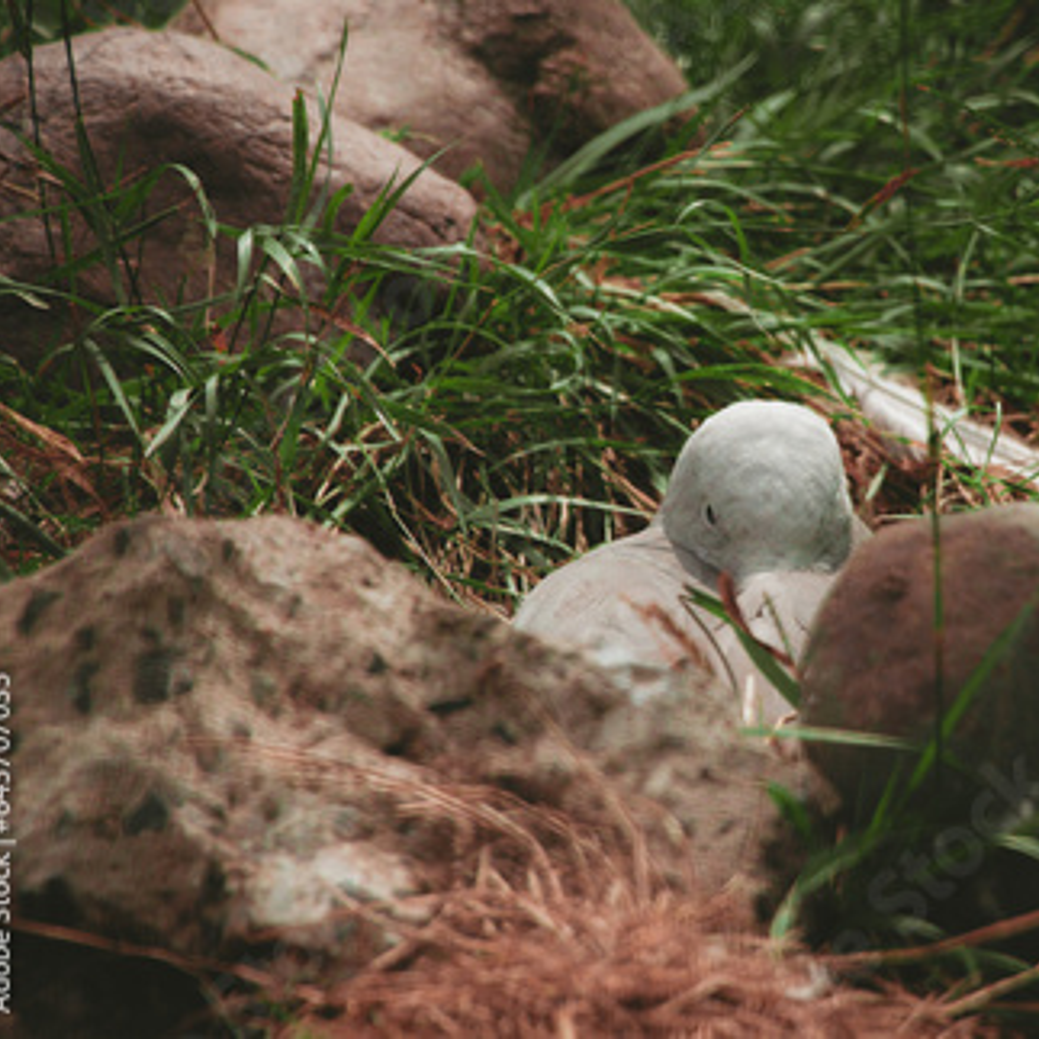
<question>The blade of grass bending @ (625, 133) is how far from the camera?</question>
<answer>4.4 ft</answer>
